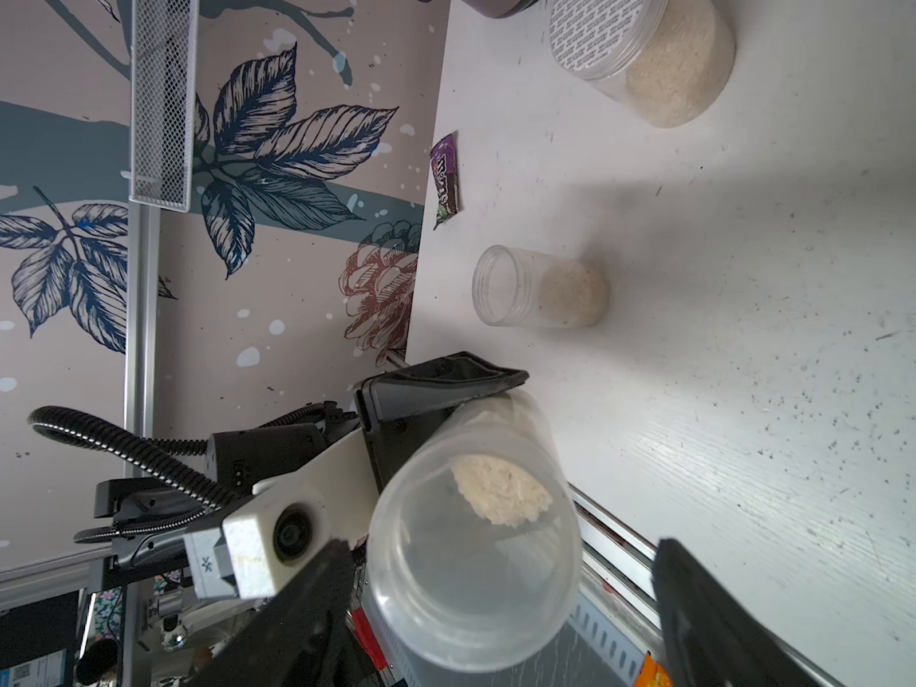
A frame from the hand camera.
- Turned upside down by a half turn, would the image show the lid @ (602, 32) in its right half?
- No
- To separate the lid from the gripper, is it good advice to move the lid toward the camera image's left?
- No
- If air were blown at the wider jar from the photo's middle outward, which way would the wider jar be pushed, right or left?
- Right
